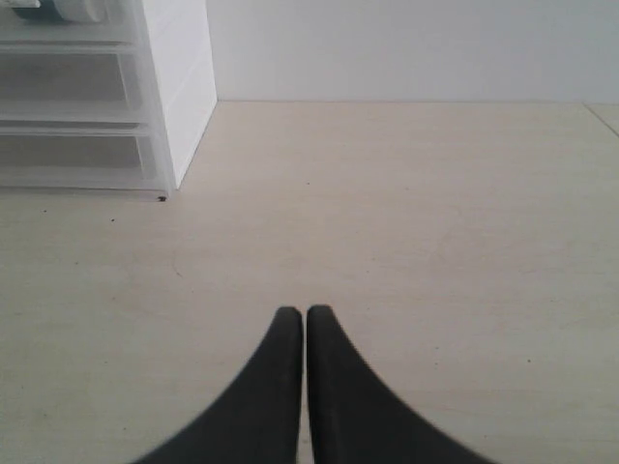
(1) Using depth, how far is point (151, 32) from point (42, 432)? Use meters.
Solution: It comes to 0.30 meters.
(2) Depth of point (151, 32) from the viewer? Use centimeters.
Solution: About 40 centimeters from the camera.
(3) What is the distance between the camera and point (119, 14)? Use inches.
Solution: The camera is 15 inches from point (119, 14).
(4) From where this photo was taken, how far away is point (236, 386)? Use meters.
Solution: I'd estimate 0.08 meters.
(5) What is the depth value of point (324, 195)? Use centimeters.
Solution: 48 centimeters, roughly.
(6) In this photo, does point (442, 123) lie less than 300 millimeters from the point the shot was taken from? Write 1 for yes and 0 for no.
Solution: 0
